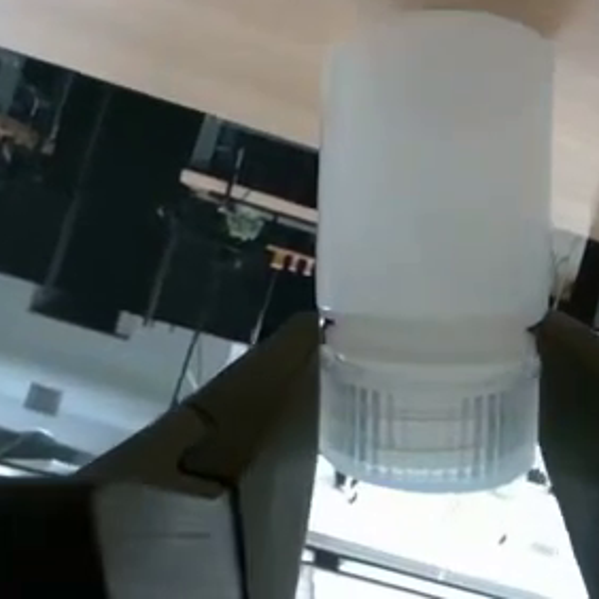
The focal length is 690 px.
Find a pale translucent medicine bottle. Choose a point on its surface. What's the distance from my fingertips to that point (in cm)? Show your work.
Where the fingertips would meet: pixel (423, 344), depth ≈ 11.0 cm
Pale translucent medicine bottle: pixel (432, 238), depth ≈ 9.6 cm
Forward = object depth − fingertip depth = 9.6 − 11.0 = -1.4 cm
Right of the fingertips ≈ 0.0 cm
Down from the fingertips ≈ -1.7 cm
Straight-line distance = √(forward² + right² + down²) = √((-1.4)² + 0.0² + (-1.7)²) = 2.2 cm
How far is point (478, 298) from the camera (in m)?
0.096
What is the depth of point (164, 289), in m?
2.910
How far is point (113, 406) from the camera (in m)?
3.028
